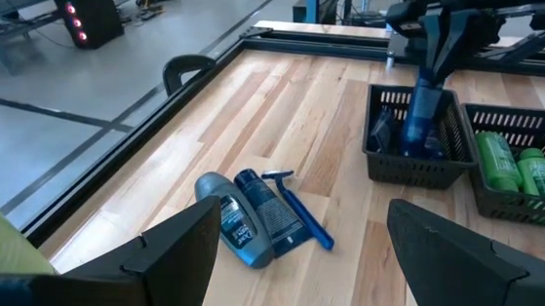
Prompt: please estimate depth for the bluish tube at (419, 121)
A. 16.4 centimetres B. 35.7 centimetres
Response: B. 35.7 centimetres

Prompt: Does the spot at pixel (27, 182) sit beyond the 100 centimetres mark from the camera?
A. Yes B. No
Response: A. Yes

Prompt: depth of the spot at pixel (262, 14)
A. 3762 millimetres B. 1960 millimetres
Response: A. 3762 millimetres

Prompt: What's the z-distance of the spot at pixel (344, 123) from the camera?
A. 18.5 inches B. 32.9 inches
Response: A. 18.5 inches

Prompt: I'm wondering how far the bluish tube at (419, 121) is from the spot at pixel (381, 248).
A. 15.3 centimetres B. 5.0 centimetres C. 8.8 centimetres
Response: A. 15.3 centimetres

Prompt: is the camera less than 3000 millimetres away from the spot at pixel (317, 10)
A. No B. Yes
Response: B. Yes

